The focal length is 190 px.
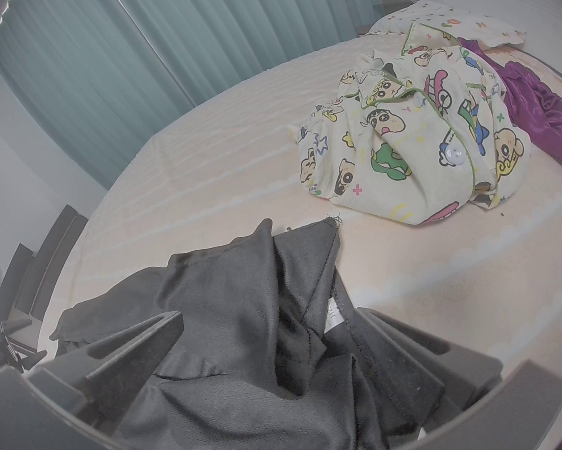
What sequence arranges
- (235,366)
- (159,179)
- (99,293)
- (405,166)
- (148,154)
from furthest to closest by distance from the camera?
1. (148,154)
2. (159,179)
3. (99,293)
4. (405,166)
5. (235,366)

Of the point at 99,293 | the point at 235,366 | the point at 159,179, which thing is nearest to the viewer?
the point at 235,366

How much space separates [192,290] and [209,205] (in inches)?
5.41

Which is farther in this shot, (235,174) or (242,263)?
(235,174)

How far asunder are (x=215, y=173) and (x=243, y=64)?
1261 millimetres

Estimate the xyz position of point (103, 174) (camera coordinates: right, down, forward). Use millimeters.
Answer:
(-2138, -606, 1626)

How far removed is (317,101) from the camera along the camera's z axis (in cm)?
33.2

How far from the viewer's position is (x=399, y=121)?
5.71 inches

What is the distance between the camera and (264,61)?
3.393 feet

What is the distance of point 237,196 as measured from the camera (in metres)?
0.253

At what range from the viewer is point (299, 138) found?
0.228m

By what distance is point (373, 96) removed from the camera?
0.182 metres

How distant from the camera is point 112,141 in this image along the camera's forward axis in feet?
4.394

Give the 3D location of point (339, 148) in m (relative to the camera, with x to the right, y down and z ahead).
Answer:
(0.063, -0.080, 0.187)

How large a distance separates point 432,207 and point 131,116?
79.33 inches

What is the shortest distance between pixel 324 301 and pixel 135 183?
689 millimetres

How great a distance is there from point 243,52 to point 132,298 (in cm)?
149.0

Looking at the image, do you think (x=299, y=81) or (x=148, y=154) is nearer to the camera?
(x=299, y=81)

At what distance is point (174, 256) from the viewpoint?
20.1cm

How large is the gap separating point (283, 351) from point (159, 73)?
5.727 ft

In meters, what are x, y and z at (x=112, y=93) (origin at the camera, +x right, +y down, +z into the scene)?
(-1.395, -1.119, 0.983)

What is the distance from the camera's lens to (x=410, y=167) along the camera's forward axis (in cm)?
12.8
